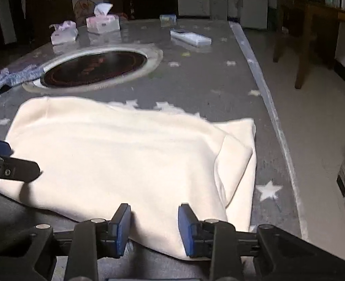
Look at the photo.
further back: the cream garment at (127, 159) or pixel (62, 8) ... pixel (62, 8)
Distance (the cream garment at (127, 159), pixel (62, 8)) ... 431.8 centimetres
camera-to-pixel (85, 112) distance ... 27.9 centimetres
